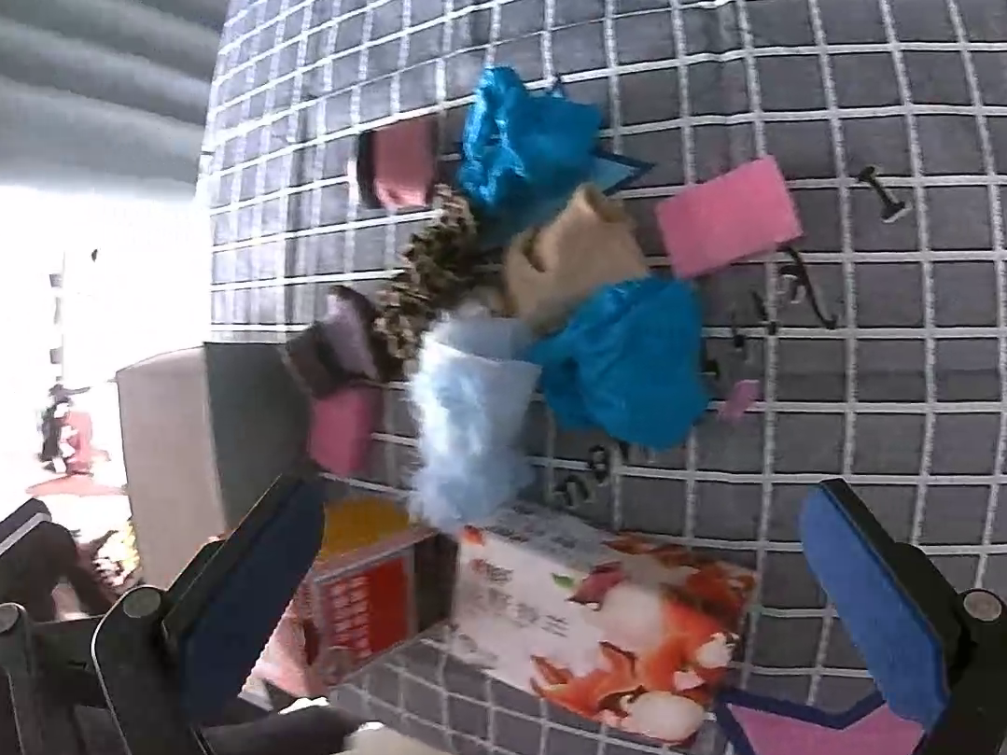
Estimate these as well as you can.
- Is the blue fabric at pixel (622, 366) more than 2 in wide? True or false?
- true
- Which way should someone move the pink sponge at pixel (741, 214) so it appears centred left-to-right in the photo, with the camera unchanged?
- left
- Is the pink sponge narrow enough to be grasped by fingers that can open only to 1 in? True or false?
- false
